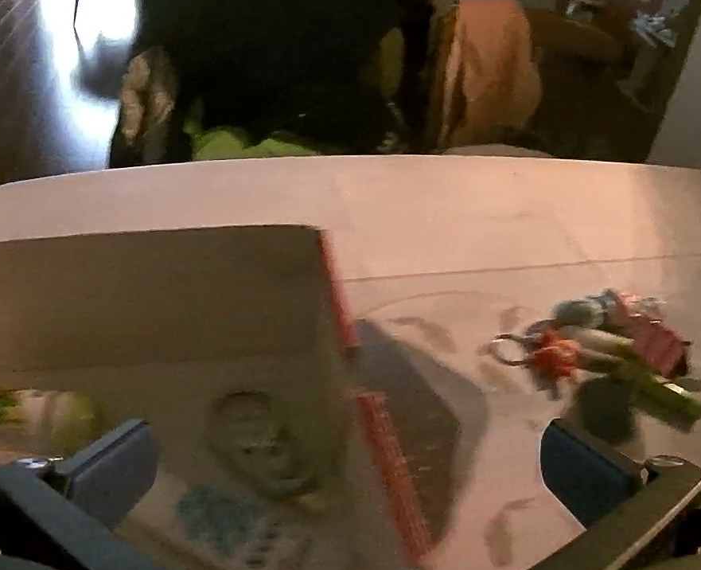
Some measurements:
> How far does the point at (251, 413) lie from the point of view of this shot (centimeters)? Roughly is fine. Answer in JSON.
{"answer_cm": 36}
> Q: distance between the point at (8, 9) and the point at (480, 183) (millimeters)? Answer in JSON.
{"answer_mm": 3975}
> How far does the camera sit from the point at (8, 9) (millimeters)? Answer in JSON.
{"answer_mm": 3223}
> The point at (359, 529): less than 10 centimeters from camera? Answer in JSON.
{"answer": false}
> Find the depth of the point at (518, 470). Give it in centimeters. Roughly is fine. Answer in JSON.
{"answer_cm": 37}
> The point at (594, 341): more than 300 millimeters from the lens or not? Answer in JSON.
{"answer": true}
